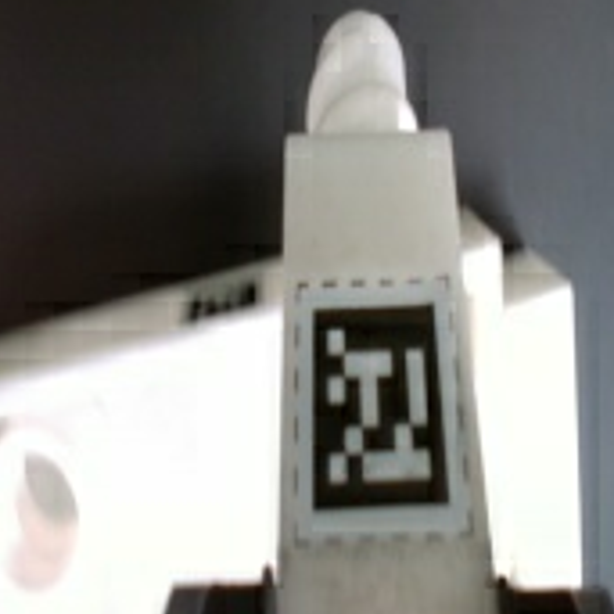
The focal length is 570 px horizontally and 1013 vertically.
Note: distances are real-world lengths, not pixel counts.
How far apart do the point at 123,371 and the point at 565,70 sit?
148mm

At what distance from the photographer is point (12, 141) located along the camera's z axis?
17.7 centimetres

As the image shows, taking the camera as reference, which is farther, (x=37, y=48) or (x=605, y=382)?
(x=605, y=382)

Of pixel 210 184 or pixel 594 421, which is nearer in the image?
pixel 210 184

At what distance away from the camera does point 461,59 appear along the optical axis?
0.182m

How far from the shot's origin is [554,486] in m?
0.177

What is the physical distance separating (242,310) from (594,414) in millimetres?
133

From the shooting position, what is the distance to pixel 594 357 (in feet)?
0.658

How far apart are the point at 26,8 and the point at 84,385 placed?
0.213ft

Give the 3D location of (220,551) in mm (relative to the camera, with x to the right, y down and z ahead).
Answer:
(-30, 48, 199)

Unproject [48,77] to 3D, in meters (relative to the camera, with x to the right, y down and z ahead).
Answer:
(-0.076, -0.038, 0.175)

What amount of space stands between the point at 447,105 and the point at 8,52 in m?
0.133

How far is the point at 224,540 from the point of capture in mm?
198

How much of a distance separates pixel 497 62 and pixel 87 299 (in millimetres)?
138

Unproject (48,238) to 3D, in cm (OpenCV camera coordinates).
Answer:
(-7.9, -1.2, 18.2)

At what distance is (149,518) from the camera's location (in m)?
0.195

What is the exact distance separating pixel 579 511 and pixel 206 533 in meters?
0.139

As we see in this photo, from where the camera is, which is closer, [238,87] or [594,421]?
[238,87]

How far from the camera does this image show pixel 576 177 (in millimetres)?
190

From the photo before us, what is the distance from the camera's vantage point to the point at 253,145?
181mm

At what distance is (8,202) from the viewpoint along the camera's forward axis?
0.588 feet
